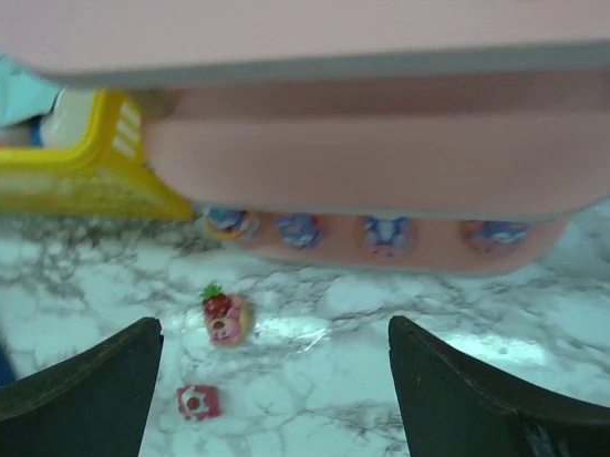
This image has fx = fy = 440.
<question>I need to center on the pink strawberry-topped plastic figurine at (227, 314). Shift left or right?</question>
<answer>left</answer>
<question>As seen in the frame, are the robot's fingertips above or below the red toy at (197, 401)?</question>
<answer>above</answer>
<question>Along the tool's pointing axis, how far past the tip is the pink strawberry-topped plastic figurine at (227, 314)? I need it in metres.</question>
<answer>0.194 meters</answer>
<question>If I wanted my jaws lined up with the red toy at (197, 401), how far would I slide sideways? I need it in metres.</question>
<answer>left: 0.091 meters</answer>
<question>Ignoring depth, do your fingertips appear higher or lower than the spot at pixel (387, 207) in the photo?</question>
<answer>lower</answer>
